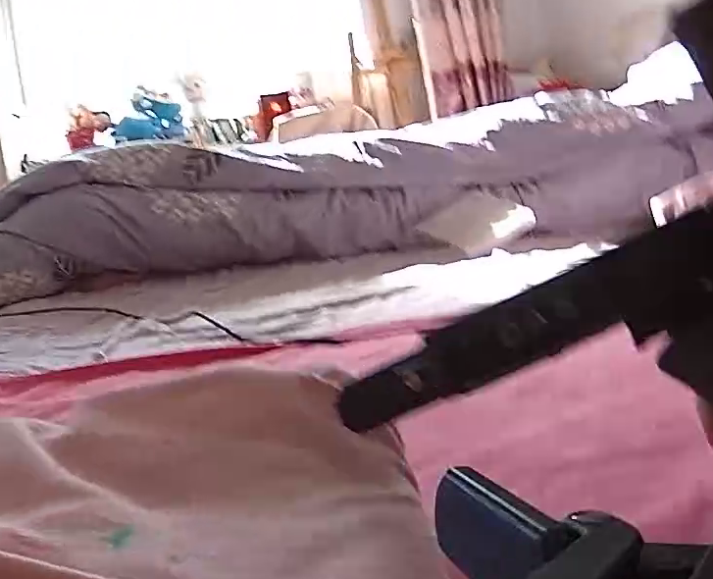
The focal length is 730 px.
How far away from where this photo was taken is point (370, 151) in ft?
4.036

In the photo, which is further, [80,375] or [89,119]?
[89,119]

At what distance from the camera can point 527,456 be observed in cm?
34.7

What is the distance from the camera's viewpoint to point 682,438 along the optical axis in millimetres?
337

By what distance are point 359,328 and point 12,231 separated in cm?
71.8

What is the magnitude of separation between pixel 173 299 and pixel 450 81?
1.795m

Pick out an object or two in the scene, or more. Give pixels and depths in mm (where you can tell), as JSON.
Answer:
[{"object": "pink garment", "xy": [203, 498]}, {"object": "bed", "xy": [546, 408], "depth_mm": 411}]

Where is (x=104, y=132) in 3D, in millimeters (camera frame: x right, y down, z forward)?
(-1103, -707, 3072)

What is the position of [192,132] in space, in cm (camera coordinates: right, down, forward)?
(-72.3, -70.9, 319.1)

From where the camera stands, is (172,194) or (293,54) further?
(293,54)

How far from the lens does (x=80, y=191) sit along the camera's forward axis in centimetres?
113.2

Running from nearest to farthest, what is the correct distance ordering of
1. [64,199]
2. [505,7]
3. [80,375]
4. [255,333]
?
[80,375]
[255,333]
[64,199]
[505,7]

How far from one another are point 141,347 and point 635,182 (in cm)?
89.5

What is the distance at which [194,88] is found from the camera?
3.172 meters

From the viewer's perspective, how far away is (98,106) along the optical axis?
310.1 cm

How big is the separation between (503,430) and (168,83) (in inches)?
121.61

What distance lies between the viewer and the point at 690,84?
1.280 m

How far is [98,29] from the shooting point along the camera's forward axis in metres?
3.057
